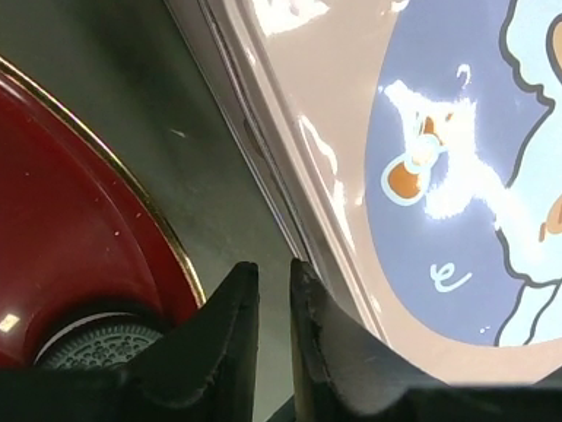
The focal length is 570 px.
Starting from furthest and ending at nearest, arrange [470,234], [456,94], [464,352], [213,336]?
[464,352]
[470,234]
[456,94]
[213,336]

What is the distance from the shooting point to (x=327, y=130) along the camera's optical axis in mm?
114

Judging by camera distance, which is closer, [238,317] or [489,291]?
[238,317]

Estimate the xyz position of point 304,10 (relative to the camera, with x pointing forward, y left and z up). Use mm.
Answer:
(100, -4, 35)

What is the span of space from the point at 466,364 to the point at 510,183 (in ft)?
0.199

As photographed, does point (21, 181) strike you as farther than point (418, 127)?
Yes

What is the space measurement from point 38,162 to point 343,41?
0.289 feet

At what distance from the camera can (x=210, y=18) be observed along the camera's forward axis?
0.100m

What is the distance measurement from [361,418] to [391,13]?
0.276ft

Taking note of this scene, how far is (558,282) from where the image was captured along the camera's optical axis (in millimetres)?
171

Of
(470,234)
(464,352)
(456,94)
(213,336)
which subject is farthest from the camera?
(464,352)

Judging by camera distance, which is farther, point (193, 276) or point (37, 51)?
point (193, 276)

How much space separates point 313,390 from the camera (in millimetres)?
74

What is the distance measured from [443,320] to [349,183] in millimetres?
59

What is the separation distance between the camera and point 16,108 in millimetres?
139

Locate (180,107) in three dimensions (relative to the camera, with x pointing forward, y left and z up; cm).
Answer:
(16.1, 2.9, 3.0)

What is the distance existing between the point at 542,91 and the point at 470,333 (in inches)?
2.83

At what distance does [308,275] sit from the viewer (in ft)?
0.438

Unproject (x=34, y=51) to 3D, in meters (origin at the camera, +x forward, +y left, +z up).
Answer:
(0.138, 0.061, 0.039)

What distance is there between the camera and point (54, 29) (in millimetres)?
138

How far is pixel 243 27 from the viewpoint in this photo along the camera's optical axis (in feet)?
0.320

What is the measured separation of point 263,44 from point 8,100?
7.3cm

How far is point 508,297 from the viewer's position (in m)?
0.165
